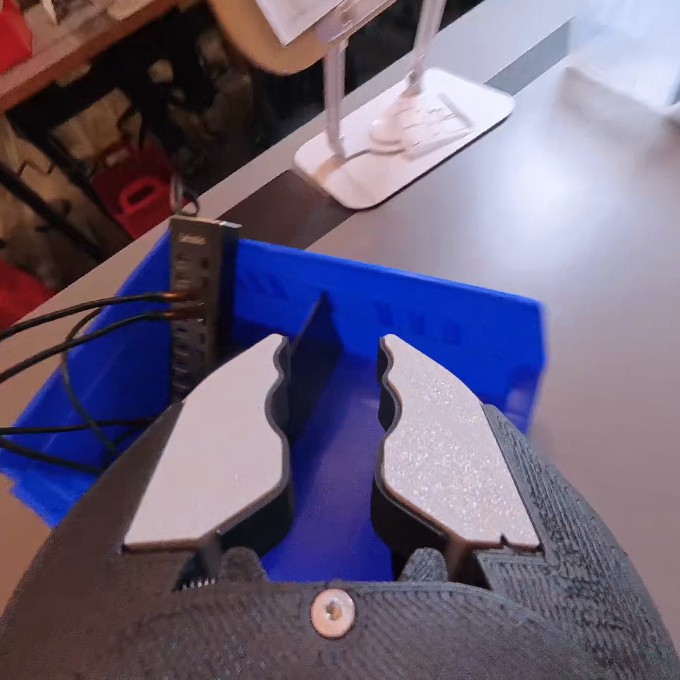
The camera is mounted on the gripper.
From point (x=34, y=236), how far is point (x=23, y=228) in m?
0.178

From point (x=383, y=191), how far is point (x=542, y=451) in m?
0.304

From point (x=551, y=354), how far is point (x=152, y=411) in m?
0.335

